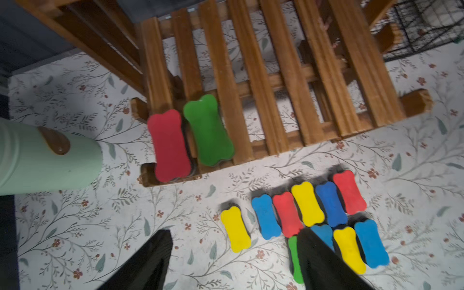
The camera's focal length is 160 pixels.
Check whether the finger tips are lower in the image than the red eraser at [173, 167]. yes
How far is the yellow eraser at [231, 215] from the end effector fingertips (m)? 0.215 m
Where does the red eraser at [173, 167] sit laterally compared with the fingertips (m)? 0.060 m left
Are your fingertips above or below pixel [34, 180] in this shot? below
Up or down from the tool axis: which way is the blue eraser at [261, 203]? down
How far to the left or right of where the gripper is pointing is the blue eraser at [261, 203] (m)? 0.055 m right
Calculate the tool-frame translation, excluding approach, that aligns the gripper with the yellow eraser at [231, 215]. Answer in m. 0.001 m left; 0.155 m down
